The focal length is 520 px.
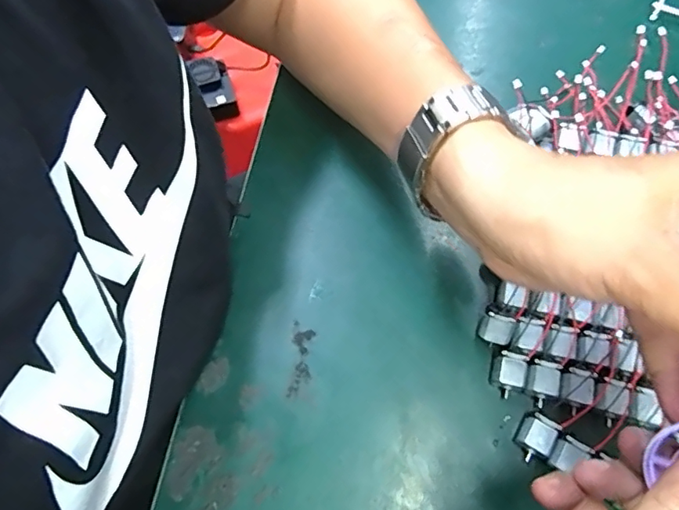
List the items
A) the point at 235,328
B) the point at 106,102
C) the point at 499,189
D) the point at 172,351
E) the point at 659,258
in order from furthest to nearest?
the point at 235,328 > the point at 172,351 > the point at 106,102 > the point at 499,189 > the point at 659,258

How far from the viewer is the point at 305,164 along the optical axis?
374 millimetres

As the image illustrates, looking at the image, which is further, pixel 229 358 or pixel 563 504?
pixel 229 358

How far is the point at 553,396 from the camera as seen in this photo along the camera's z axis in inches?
11.79

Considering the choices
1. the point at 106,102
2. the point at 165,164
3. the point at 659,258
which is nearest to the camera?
the point at 659,258

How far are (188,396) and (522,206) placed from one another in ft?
0.75

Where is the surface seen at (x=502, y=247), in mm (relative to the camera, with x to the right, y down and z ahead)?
(66, -3, 207)

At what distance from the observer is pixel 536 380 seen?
0.30 metres

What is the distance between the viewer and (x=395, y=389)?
1.038 ft

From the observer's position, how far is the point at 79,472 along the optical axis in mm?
236

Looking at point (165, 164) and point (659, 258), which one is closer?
point (659, 258)

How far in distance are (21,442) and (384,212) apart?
9.65 inches

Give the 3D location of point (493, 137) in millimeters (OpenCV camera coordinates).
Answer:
(65, -49, 217)

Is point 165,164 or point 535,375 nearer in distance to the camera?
point 165,164

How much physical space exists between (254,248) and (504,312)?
16.9 centimetres

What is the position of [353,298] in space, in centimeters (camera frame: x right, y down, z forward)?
(0.9, 2.8, 33.8)

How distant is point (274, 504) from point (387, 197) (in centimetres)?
21.1

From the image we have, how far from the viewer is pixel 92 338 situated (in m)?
0.23

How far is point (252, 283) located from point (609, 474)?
0.746 feet

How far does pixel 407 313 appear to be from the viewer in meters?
0.33

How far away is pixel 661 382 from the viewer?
209mm

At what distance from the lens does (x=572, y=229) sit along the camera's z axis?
183 millimetres
